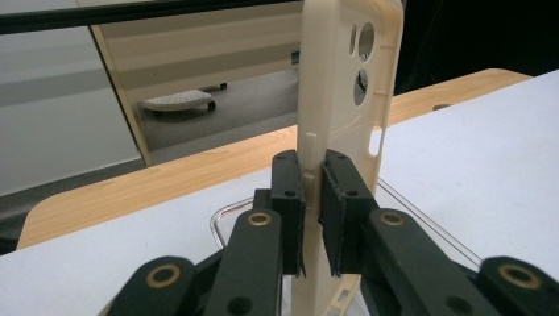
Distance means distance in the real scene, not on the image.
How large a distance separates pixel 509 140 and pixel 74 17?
945mm

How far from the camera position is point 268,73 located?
4.716 feet

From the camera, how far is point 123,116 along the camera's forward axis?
1.188 metres

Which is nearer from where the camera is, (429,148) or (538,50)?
(429,148)

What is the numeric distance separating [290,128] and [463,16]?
4.023 ft

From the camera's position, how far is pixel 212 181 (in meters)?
0.321

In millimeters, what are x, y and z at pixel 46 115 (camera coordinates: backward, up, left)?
(-1060, 160, 873)

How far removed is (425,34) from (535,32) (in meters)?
0.389

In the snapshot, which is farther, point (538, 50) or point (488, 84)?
point (538, 50)

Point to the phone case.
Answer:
(343, 99)

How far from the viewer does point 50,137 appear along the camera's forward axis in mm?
1104

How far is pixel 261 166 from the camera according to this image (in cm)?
33.8

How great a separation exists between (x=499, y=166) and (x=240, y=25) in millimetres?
1176

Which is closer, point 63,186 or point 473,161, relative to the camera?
point 473,161

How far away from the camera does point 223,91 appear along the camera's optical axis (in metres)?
2.070

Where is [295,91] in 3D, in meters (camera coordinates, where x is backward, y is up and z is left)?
(-2.015, 0.468, -0.110)

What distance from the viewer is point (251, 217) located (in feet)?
0.239

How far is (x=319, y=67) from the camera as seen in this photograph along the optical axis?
0.086 m
